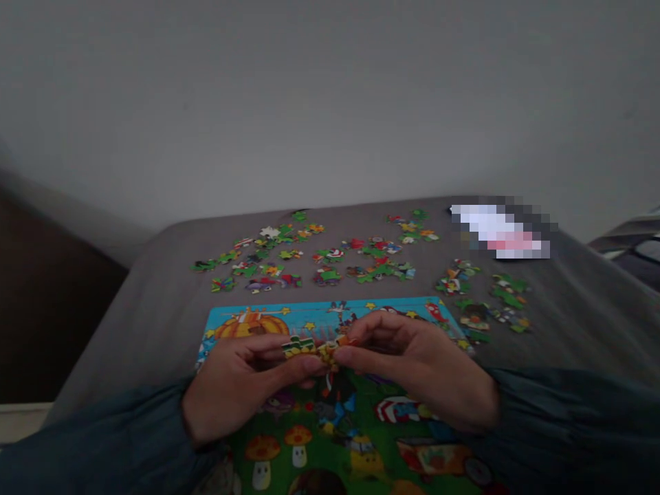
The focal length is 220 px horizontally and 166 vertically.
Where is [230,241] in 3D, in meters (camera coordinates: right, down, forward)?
(-0.176, -0.014, 0.365)

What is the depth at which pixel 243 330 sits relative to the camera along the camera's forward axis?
254 millimetres

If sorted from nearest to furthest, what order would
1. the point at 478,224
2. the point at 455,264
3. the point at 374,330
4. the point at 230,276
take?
the point at 374,330, the point at 230,276, the point at 455,264, the point at 478,224

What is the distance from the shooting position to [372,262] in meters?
0.35

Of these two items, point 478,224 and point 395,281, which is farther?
point 478,224

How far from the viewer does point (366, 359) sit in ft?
0.58

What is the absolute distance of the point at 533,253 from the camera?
14.82 inches

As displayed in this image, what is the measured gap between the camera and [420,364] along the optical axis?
17.5cm

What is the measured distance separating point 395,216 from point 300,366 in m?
0.36

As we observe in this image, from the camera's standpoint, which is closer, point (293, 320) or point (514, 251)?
point (293, 320)

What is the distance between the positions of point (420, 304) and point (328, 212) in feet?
0.86

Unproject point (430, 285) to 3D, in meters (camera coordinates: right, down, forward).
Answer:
(0.132, 0.068, 0.327)

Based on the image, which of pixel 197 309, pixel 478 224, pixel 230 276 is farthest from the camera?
pixel 478 224

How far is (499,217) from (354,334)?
0.36m

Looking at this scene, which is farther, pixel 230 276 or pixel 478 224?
pixel 478 224

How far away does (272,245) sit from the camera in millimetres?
365

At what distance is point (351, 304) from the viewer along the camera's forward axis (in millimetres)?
295

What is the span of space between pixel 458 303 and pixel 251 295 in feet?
0.88

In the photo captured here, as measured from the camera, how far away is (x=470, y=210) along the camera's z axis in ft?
1.42

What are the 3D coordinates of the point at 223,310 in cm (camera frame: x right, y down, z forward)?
(-14.1, 11.0, 27.1)

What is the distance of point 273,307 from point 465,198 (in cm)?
47.6

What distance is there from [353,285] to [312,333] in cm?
10.3

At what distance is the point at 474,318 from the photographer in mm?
294
